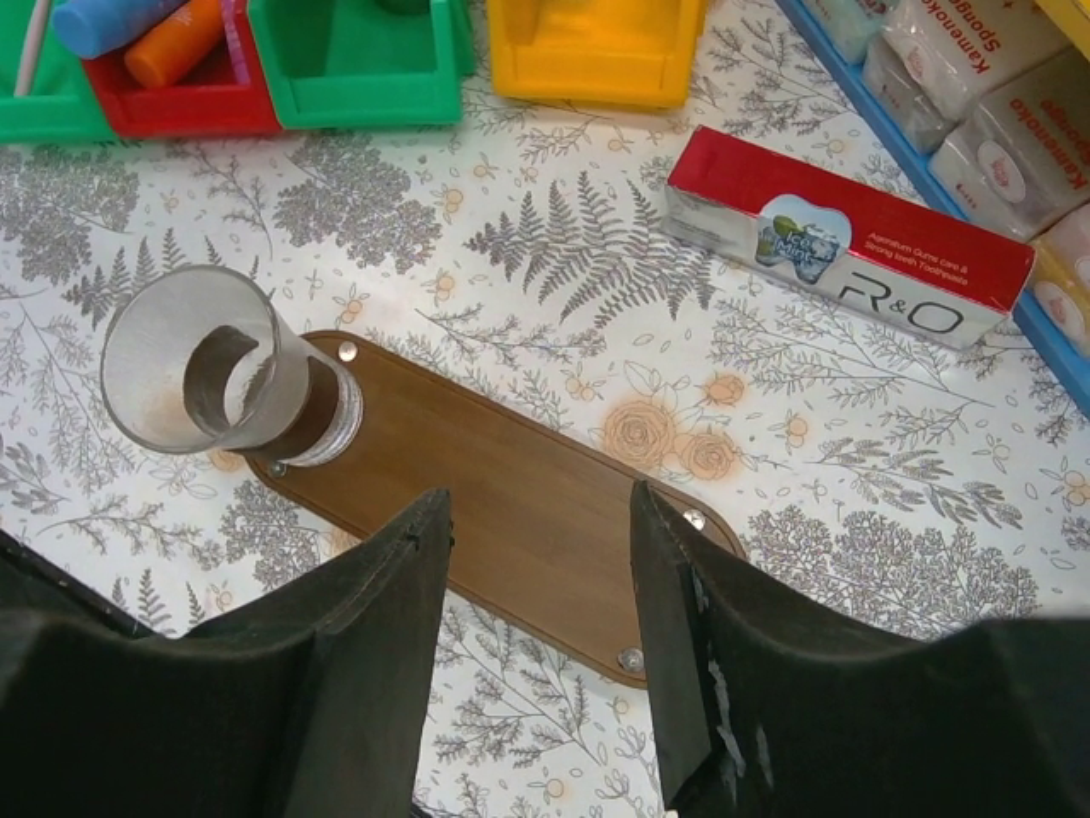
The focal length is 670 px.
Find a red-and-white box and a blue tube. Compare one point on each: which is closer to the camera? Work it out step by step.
Red-and-white box: at (906, 264), depth ≈ 33.6 cm
Blue tube: at (89, 26), depth ≈ 38.6 cm
Compare the depths: 33.6 < 38.6
Closer: red-and-white box
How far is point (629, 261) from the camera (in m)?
0.407
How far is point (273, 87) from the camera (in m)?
0.412
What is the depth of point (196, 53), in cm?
44.1
